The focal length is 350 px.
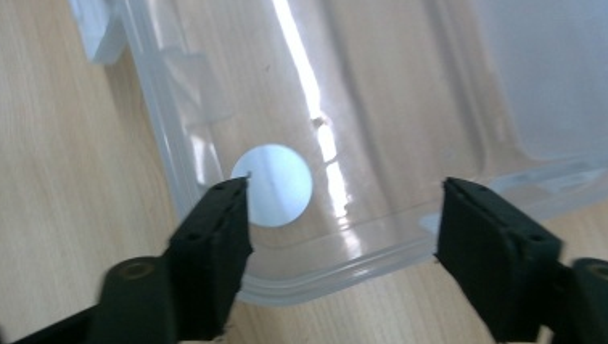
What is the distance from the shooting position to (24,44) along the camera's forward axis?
22.3cm

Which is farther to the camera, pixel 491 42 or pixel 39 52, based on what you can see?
pixel 491 42

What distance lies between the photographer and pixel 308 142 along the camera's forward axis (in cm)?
22.9

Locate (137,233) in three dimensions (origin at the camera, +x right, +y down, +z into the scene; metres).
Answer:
(-0.102, 0.038, 0.217)

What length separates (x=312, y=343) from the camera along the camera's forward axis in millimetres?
218

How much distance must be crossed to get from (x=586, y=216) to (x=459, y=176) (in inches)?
3.92

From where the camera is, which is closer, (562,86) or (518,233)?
(518,233)

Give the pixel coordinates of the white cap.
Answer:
[272,184]

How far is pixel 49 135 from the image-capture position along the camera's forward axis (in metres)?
0.219

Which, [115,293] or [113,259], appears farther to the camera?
[113,259]

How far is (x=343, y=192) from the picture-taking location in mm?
228

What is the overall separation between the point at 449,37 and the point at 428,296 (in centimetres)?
17.9

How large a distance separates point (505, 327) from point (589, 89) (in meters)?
0.265

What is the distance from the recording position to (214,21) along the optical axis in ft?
0.760

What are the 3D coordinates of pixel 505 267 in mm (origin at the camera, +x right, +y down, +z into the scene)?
(41, 19, 69)

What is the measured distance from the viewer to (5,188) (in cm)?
21.4

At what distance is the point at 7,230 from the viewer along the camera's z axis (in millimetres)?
212

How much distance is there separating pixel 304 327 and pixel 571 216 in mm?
202
